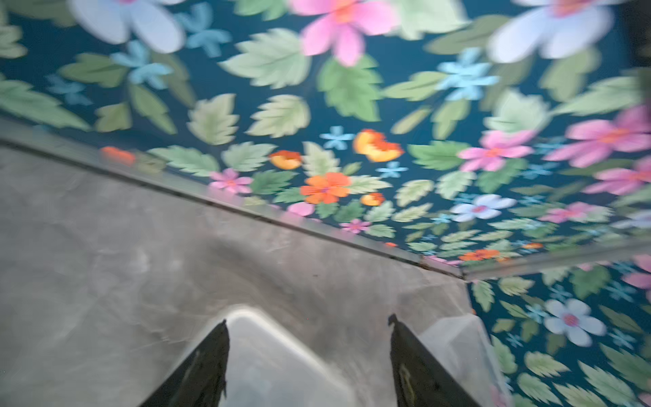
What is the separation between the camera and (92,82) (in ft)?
0.678

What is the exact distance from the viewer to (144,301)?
0.231m

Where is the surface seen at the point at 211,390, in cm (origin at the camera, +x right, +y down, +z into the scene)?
(-3.6, 6.1, 7.9)

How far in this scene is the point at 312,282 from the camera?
353mm

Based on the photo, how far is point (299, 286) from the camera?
337mm

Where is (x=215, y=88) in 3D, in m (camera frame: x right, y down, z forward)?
(-0.092, -0.101, 0.210)

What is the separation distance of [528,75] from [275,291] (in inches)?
13.53

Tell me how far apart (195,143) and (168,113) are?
1.58 inches

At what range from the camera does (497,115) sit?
0.231m

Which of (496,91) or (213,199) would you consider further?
(213,199)

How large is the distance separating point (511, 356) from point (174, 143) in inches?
33.61

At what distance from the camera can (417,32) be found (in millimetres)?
171

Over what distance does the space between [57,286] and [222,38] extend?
0.246 meters

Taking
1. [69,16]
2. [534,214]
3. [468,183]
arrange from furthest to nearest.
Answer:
[534,214]
[468,183]
[69,16]

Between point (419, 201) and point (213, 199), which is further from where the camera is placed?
point (419, 201)

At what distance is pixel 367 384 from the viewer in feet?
1.127

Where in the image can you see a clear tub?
(268,352)

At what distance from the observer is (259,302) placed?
0.296m
